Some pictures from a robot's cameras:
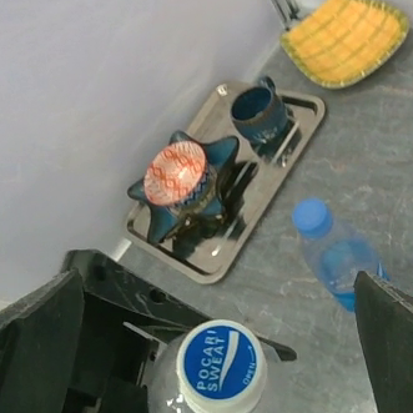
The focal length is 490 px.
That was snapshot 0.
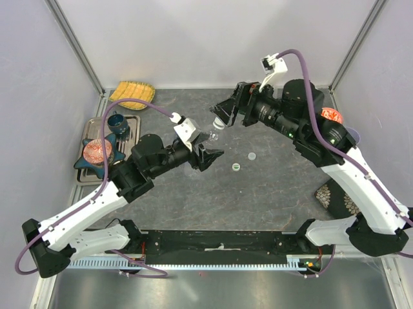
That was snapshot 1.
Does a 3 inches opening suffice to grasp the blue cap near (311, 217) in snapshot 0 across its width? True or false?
true
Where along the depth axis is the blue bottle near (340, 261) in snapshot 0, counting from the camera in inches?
18.2 inches
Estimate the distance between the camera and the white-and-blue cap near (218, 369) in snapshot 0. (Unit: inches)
6.5 inches
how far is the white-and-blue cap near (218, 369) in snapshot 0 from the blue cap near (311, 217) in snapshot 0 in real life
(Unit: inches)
10.8 inches
